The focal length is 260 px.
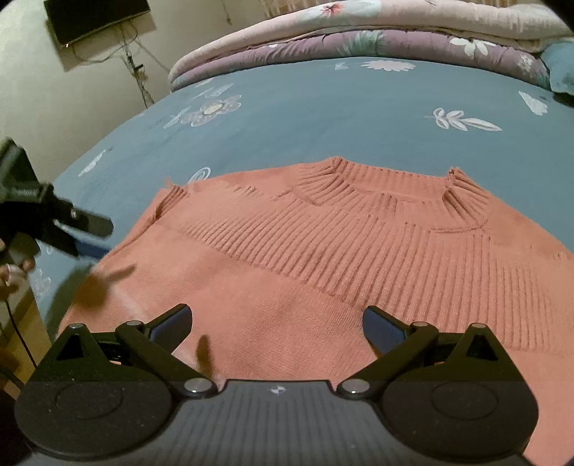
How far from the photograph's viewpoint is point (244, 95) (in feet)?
1.936

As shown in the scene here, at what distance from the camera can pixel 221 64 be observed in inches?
37.37

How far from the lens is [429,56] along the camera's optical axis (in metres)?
0.527

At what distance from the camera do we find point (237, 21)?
77.09 inches

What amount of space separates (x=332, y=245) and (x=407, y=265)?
0.057 meters

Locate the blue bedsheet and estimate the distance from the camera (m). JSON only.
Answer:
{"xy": [323, 107], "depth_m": 0.410}

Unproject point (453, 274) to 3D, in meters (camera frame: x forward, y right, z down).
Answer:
(0.147, 0.117, 0.020)

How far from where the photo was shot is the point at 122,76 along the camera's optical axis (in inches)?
52.49

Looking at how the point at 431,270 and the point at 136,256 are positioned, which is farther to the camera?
the point at 136,256

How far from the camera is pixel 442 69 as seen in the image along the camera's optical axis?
18.62 inches

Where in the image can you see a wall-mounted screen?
(96, 18)

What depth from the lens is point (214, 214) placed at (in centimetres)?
25.2

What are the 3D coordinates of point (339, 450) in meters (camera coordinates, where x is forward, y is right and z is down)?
(0.034, 0.011, 0.035)

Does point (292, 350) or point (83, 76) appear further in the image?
point (83, 76)

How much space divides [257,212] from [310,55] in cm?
80.2

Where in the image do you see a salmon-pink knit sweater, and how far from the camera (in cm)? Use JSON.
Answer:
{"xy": [341, 258], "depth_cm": 17.9}

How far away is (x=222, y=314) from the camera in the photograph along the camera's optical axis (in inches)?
6.80

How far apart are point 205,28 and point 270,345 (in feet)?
8.677

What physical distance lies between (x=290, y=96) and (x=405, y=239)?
43.9 centimetres

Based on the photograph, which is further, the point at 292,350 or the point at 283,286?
the point at 283,286
